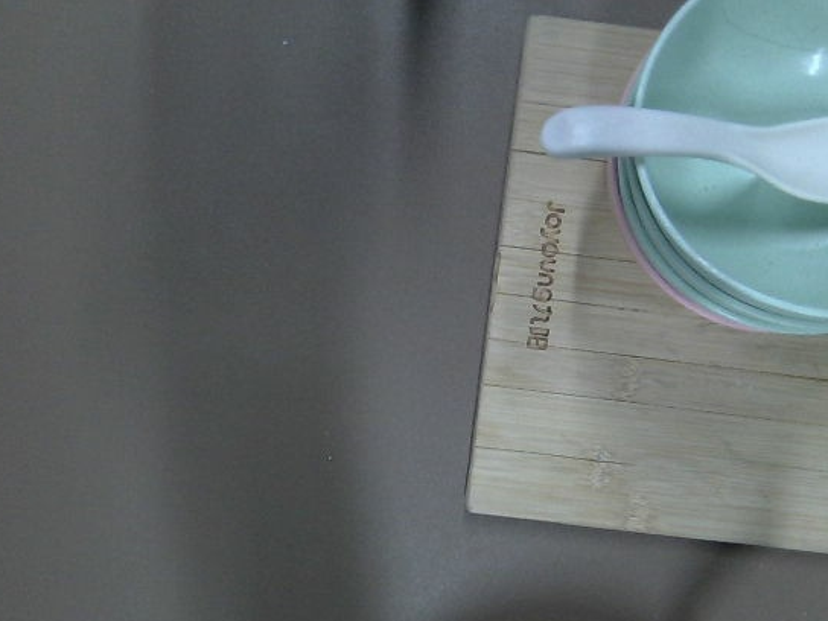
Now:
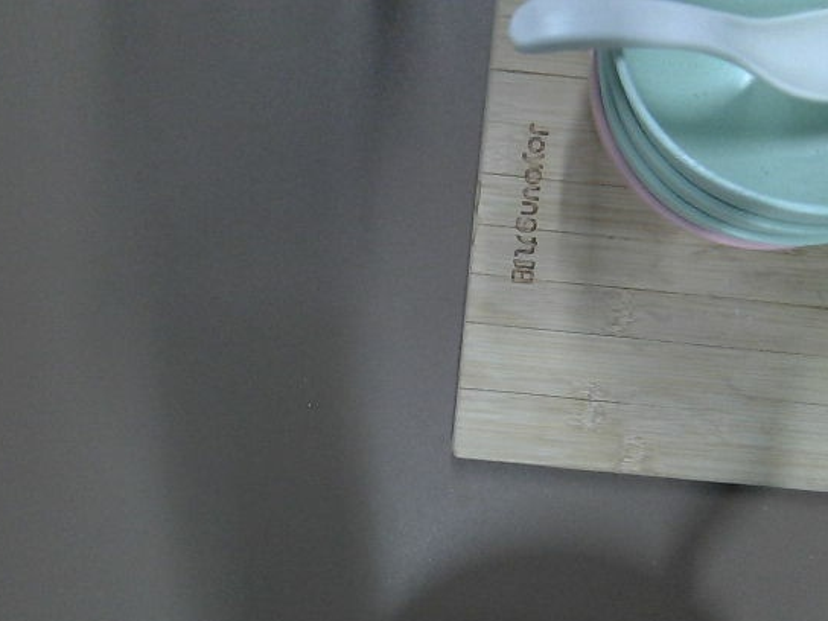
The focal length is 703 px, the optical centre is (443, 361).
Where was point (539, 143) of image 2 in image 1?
[556, 220]
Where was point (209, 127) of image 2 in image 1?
[244, 193]
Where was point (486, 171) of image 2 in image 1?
[505, 244]
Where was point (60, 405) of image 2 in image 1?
[90, 453]
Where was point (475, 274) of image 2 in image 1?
[493, 339]
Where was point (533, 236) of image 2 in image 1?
[548, 305]
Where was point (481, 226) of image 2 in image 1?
[500, 294]
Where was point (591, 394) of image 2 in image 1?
[599, 456]
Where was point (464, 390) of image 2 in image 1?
[479, 448]
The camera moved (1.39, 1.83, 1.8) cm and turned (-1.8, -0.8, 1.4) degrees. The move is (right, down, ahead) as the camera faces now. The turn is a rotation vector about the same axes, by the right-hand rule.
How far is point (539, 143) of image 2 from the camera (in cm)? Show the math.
In image 1: (556, 220)
Lens distortion: small
With the camera's turn undone = (556, 220) rotated by (1.8, 0.8, -1.4) degrees = (563, 194)
Shift in y = 194 - 143 = 51 px
Pixels from centre = 194 - 361 = -167 px
Depth = (focal length * move down - pixels from centre * move ahead) / shift = (703 * 1.83 - (-167) * 1.8) / 51 = (1286.49 - (-300.6)) / 51 = 1587.09 / 51 = 31.1 cm
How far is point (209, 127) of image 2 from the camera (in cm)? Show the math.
In image 1: (244, 193)
Lens distortion: small
With the camera's turn undone = (244, 193) rotated by (1.8, 0.8, -1.4) degrees = (249, 175)
Shift in y = 175 - 127 = 48 px
Pixels from centre = 175 - 361 = -186 px
Depth = (focal length * move down - pixels from centre * move ahead) / shift = (703 * 1.83 - (-186) * 1.8) / 48 = (1286.49 - (-334.8)) / 48 = 1621.29 / 48 = 33.8 cm
